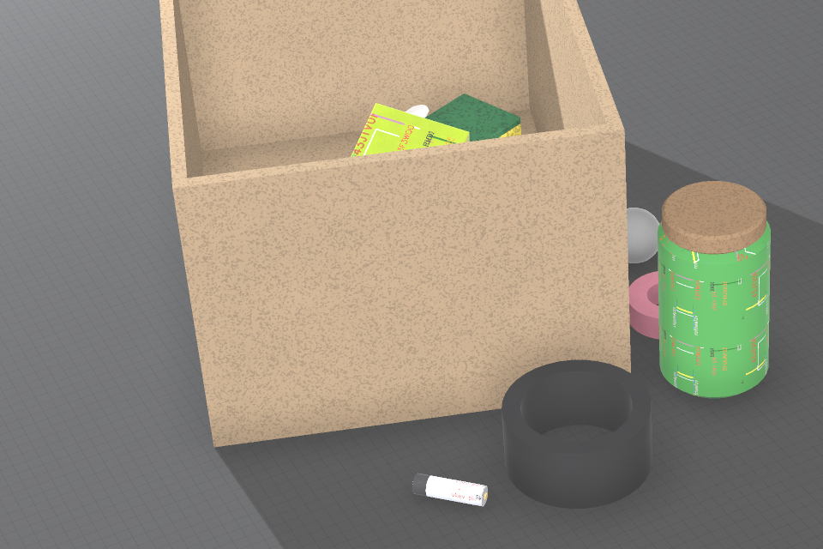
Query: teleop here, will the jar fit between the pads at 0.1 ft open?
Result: Nope.
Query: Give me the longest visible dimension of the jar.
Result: About 0.5 ft.
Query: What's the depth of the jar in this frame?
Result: About 5.3 ft.
